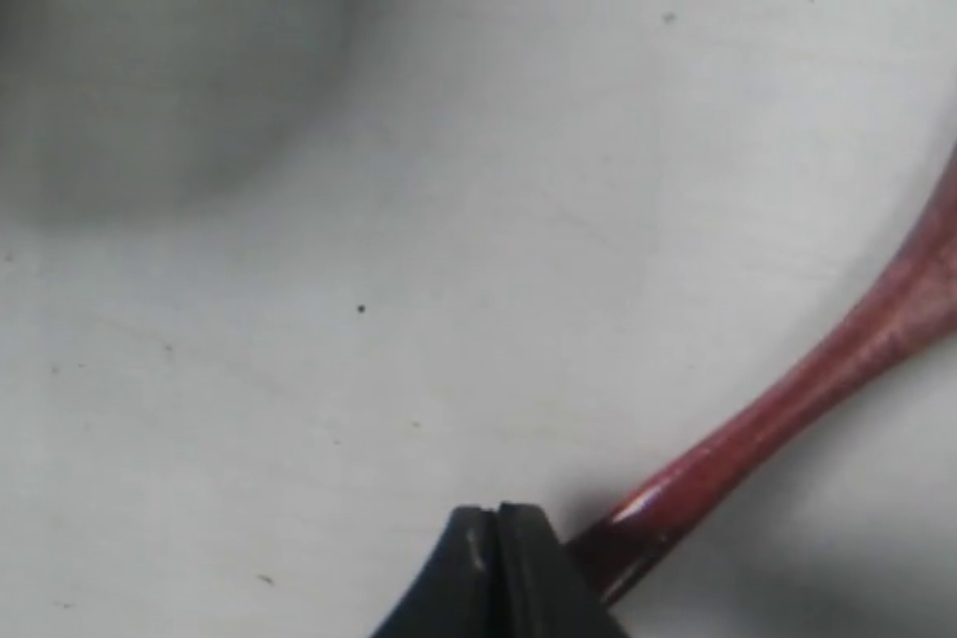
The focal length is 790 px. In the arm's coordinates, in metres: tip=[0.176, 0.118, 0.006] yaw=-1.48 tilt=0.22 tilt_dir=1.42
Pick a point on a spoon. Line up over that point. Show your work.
Spoon: pixel (952, 276)
Spot straight below the gripper: (520, 510)
Offset right in the image ~ 0.057 m
Offset up in the image ~ 0.047 m
Image right, in the arm's axes = (cos(yaw), sin(yaw)) = (cos(-1.48), sin(-1.48)) = (0.091, -0.996)
Image up, in the arm's axes = (-sin(yaw), cos(yaw)) = (0.996, 0.091)
Move = offset right * image right + offset up * image up = 0.057 * (0.091, -0.996) + 0.047 * (0.996, 0.091) = (0.052, -0.052) m
New position = tip + move = (0.176, 0.118) + (0.052, -0.052) = (0.228, 0.066) m
Length of the move = sqrt(0.052**2 + (-0.052)**2) = 0.074 m
Lined up before moving (within 0.02 m)? 0.074 >= 0.02, so no
